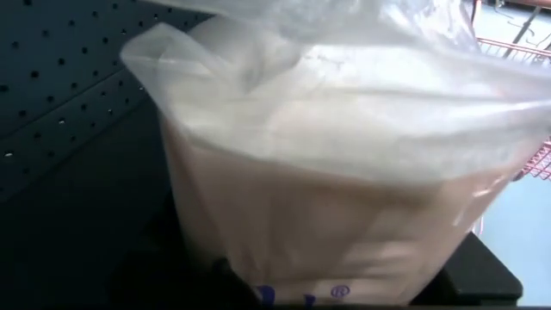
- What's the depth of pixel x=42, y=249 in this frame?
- 23.9 centimetres
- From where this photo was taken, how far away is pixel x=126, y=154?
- 31.4 centimetres
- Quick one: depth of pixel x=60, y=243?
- 24.5 centimetres
